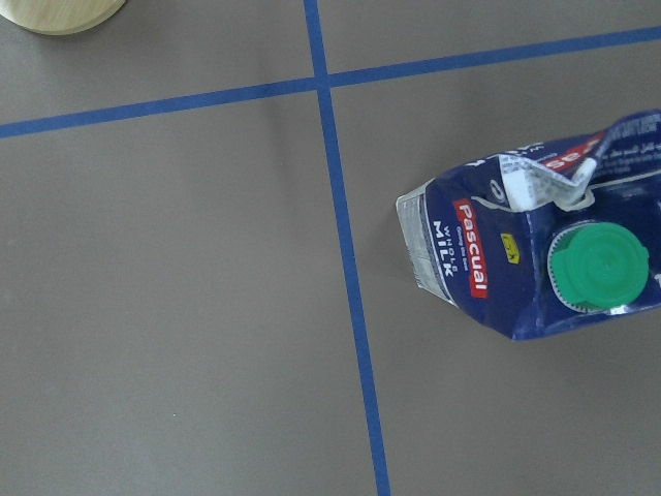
> Can you see whether the spot at (120, 157) or the milk at (496, 259) is farther from the camera? Answer in a sentence.
As for the spot at (120, 157) and the milk at (496, 259), the farther away is the spot at (120, 157).
> Camera distance of the spot at (526, 136)? Roughly is fine. Answer in a sentence.
The camera is separated from the spot at (526, 136) by 362 millimeters.
> In this picture, how far from the camera is the ridged green plastic cap at (598, 267)? Roughly is fine. Answer in a sentence.
The ridged green plastic cap at (598, 267) appears at a camera distance of 168 millimeters.
> Camera-to-spot at (453, 426) range? Roughly is fine. Tell me briefly.
The camera depth at the spot at (453, 426) is 370 millimeters.
> How far does the milk at (496, 259) sit from the spot at (37, 373)? Roughly is fine. Answer in a sentence.
The Euclidean distance from the spot at (37, 373) to the milk at (496, 259) measures 350 millimeters.
> Looking at this photo, what's the depth of the spot at (37, 373)? Roughly is fine. Answer in a sentence.
The spot at (37, 373) lies at roughly 367 millimeters from the camera.
